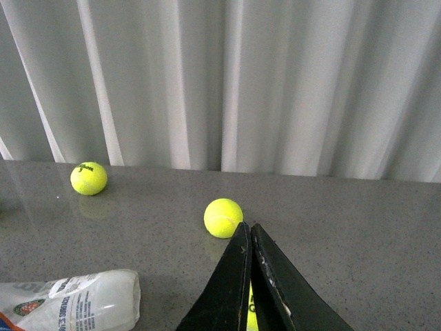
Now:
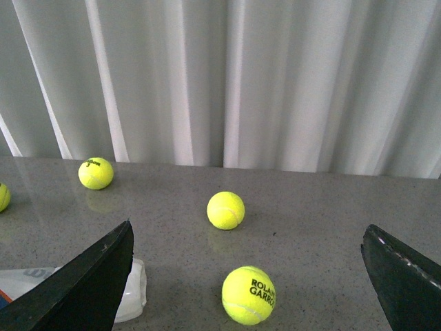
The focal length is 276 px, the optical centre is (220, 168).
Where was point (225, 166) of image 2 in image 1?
[223, 170]
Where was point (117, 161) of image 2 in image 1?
[112, 164]
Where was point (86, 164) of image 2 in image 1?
[78, 169]
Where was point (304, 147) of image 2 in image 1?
[304, 151]
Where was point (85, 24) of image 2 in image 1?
[76, 23]
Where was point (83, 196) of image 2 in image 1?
[75, 202]
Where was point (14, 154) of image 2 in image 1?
[4, 158]
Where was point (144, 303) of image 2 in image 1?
[137, 318]
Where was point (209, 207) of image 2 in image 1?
[206, 214]
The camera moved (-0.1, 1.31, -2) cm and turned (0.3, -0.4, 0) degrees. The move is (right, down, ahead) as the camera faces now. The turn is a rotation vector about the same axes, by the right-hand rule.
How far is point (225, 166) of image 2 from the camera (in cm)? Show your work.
Match in image 1: (223, 170)
Lens distortion: small
Corrected for the turn = (223, 170) rotated by (-0.3, 0.4, 0) degrees = (225, 171)
Shift in y = 171 - 166 = 5 px, too small to triangulate
Depth ~ 72.2 cm
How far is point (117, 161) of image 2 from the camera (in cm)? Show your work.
Match in image 1: (112, 164)
Lens distortion: small
Corrected for the turn = (112, 164) rotated by (-0.3, 0.4, 0) degrees = (114, 165)
Shift in y = 165 - 161 = 4 px, too small to triangulate
Depth ~ 72.8 cm
